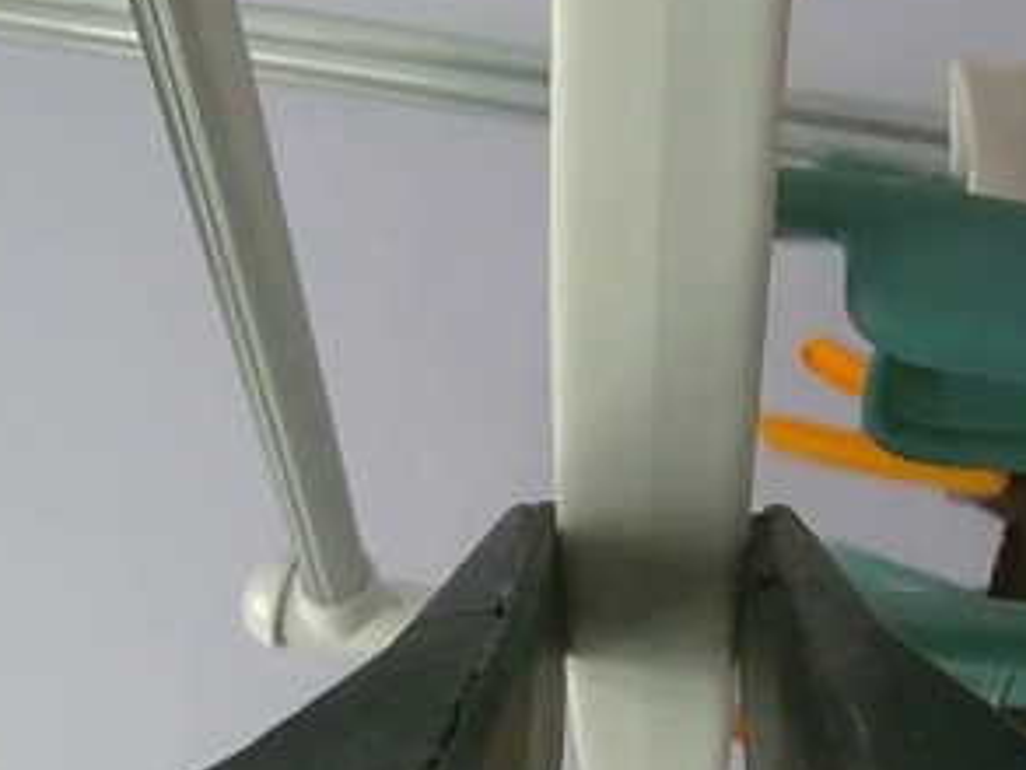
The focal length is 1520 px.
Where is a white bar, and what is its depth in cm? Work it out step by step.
Pixel: (674, 131)
Endpoints: (552, 148), (775, 165)
Size in pixels = sqrt((775 - 552)^2 + (165 - 148)^2) = 224 px
True size: about 1.7 cm
Distance = focal length * true size / size in pixels = 1520 * 1.7 / 224 = 11.5 cm
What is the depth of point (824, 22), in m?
0.741
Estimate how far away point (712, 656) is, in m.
0.136
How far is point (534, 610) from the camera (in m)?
0.116
